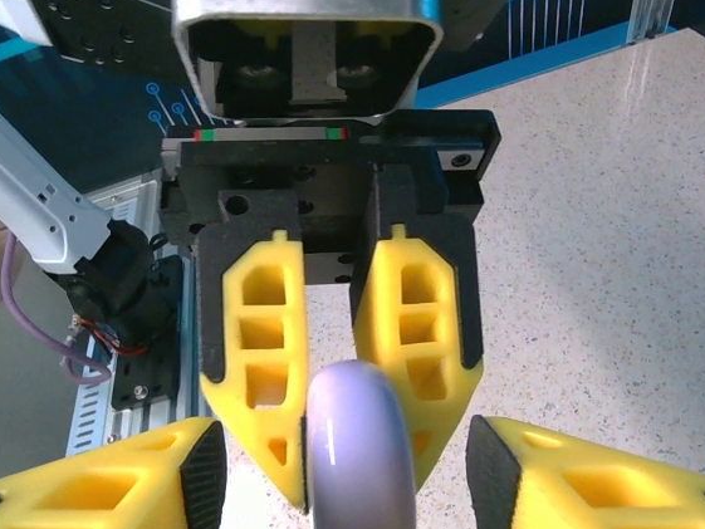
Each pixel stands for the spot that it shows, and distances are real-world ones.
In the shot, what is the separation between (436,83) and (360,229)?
679 mm

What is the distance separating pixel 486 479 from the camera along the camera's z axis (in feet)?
0.272

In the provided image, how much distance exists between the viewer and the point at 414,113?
141 mm

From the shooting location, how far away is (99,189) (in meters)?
0.775

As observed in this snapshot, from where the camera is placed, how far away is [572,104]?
0.648m

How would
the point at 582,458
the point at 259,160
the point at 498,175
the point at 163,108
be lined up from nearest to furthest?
the point at 582,458 < the point at 259,160 < the point at 498,175 < the point at 163,108

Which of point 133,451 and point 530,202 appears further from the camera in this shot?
point 530,202

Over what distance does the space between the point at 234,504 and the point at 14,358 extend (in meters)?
0.366

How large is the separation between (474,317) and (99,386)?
516 millimetres

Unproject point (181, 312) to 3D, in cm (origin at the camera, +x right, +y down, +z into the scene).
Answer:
(-19.7, 5.5, 56.0)

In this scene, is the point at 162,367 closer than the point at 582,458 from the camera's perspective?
No

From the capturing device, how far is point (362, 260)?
148 mm

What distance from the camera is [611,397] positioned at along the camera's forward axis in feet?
1.327

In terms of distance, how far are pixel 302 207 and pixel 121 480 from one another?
0.298 feet

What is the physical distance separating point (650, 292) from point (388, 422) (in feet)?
1.465

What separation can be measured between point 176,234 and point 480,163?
0.097m

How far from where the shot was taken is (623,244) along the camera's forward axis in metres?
0.495

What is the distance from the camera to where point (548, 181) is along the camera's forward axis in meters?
0.571

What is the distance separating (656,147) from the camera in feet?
1.861

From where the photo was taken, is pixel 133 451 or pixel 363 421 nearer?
pixel 133 451

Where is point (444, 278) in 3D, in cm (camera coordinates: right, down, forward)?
(2.3, 0.3, 12.4)

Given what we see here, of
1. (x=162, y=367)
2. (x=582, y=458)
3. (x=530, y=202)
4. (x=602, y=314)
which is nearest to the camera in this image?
(x=582, y=458)

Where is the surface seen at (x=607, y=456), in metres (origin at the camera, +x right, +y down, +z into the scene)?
(0.037, 0.028, 0.072)
